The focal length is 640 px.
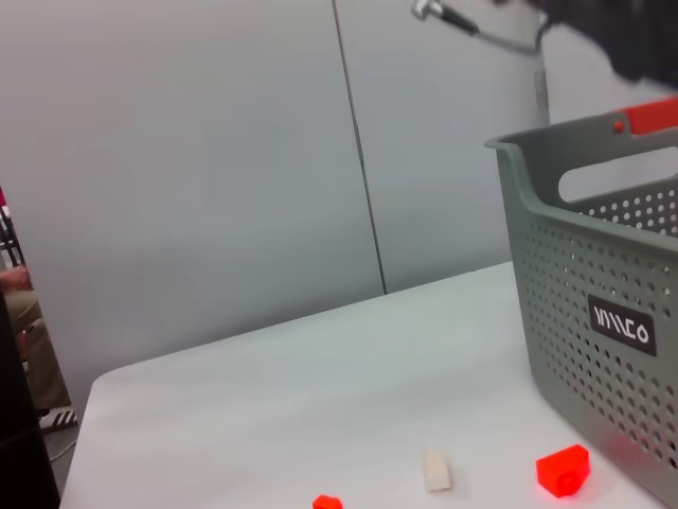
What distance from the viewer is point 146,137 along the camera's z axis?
72.3 centimetres

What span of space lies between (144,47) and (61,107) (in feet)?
0.361

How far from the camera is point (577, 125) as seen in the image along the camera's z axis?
19.79 inches

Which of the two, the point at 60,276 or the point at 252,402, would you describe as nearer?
the point at 252,402

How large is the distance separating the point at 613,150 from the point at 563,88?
0.305m

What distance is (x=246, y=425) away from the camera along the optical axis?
1.776 feet

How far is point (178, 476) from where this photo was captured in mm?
487

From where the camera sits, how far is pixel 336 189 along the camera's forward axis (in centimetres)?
78.6

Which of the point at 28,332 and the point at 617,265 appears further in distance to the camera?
the point at 28,332

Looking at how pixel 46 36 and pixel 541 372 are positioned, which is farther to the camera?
pixel 46 36

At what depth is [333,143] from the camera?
2.534ft

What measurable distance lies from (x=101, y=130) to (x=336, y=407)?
410 millimetres

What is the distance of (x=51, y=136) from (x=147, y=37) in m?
0.149

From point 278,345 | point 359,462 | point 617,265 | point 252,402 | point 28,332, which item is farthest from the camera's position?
point 28,332

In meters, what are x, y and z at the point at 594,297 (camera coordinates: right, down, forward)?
(0.141, 0.022, 0.364)

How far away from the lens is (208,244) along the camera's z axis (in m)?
0.766

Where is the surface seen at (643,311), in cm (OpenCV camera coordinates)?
(14.9, 2.7, 32.2)

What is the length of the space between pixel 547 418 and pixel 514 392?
45 millimetres

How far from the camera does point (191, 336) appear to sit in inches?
30.92

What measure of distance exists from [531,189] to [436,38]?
42.1 centimetres

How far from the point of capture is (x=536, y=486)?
397mm

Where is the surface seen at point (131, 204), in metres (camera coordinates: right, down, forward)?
(-0.243, -0.061, 0.736)

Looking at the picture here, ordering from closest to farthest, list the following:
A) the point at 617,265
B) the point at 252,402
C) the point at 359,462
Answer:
1. the point at 617,265
2. the point at 359,462
3. the point at 252,402
